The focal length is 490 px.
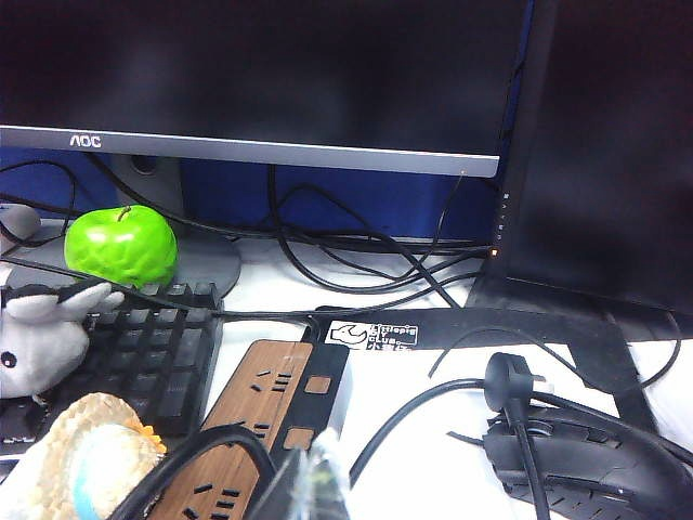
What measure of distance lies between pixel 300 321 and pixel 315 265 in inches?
4.11

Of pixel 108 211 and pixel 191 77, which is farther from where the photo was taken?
pixel 108 211

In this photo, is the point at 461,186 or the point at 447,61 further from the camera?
the point at 461,186

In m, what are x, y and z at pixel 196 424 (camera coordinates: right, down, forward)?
(-0.090, 0.096, 0.285)

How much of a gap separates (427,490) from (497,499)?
38mm

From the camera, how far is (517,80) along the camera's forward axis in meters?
0.354

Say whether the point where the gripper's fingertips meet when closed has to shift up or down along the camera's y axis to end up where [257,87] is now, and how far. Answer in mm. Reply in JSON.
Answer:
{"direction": "up", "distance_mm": 158}

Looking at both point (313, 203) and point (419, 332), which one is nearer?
point (419, 332)

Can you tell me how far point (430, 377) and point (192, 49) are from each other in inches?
11.16

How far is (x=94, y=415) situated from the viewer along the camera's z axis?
0.227 m

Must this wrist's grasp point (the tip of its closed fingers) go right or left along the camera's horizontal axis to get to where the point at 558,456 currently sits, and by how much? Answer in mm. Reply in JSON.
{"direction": "right", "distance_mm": 119}

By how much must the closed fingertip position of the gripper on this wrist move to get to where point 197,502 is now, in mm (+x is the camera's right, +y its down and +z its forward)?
(-63, 76, 135)

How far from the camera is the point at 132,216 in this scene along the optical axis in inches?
15.09

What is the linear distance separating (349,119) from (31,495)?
0.932ft

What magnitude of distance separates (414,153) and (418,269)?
134 millimetres

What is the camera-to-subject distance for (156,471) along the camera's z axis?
0.519ft

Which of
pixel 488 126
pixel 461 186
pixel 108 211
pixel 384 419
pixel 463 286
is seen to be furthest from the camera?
pixel 461 186

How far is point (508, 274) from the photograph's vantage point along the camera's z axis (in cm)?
42.8

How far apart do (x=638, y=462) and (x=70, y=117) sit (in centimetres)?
42.8

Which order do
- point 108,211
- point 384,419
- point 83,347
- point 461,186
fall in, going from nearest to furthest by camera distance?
point 83,347
point 384,419
point 108,211
point 461,186

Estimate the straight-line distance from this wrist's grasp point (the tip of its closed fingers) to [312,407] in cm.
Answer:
19.3

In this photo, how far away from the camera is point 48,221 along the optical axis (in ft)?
1.804

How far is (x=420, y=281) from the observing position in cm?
48.2

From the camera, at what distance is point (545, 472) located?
0.858ft

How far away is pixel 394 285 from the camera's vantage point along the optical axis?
0.466 m

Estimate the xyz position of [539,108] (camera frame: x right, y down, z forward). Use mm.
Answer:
(132, -106, 349)

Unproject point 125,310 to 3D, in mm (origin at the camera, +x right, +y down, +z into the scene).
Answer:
(-161, 37, 350)
